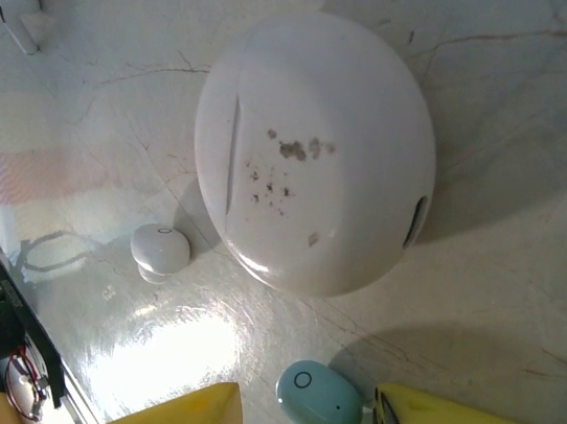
If the robot picked up the white earbud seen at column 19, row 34, it would carry it to the white charging case seen at column 314, row 138 by moving it to the right in the frame.
the depth move for the white charging case seen at column 314, row 138 to reach the white earbud, relative to the camera, is farther
